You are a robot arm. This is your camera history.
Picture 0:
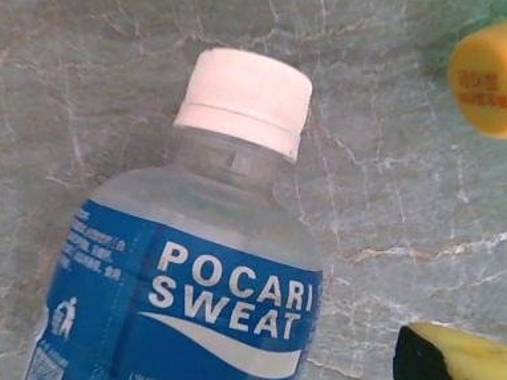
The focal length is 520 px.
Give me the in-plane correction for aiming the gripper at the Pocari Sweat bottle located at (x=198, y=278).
Move 0.2 centimeters right and 0.9 centimeters up to align with the Pocari Sweat bottle located at (x=198, y=278).
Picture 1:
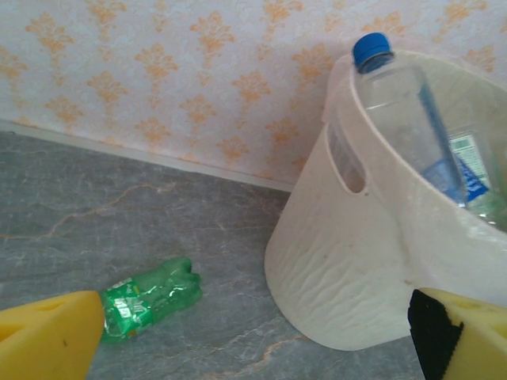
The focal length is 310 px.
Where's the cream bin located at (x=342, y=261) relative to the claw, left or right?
My answer: right.
